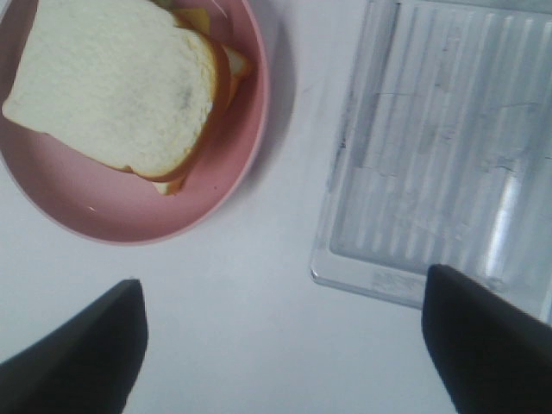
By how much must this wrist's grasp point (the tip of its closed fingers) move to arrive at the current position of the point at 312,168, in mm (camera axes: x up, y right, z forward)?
(47, 25, 176)

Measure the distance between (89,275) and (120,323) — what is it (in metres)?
0.264

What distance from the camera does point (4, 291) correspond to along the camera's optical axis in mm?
357

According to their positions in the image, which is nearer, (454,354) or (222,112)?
(454,354)

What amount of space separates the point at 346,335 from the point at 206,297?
106 millimetres

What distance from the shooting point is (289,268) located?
30.8cm

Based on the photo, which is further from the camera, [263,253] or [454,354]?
[263,253]

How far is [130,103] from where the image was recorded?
0.257m

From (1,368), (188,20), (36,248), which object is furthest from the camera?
(36,248)

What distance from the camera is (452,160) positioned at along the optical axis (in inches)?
10.90

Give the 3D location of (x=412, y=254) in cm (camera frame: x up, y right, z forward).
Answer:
(-4.2, 9.2, 28.9)

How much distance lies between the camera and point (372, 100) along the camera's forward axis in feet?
0.925

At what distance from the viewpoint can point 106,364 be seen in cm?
9.5

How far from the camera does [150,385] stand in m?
0.340

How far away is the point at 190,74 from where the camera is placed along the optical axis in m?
0.248

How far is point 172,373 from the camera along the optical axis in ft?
1.100

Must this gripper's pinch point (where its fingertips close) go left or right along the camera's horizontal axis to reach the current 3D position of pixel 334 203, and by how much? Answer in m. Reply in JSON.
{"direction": "right", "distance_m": 0.040}

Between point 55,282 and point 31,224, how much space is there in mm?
50

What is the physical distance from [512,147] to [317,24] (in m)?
0.145

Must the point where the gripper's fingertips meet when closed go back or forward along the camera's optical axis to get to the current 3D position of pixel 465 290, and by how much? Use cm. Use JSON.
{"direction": "back", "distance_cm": 1.9}

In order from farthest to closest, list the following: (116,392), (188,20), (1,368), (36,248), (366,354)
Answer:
(36,248) > (366,354) > (188,20) > (116,392) > (1,368)

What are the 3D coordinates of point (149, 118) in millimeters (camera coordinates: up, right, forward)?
(43, -75, 256)

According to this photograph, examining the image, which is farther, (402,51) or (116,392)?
(402,51)

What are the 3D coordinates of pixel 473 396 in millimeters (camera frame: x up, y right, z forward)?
(-45, 43, 95)

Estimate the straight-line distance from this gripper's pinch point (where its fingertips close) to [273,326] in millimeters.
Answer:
207

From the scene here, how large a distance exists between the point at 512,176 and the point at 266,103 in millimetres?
160

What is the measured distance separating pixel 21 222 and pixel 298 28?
0.861 feet
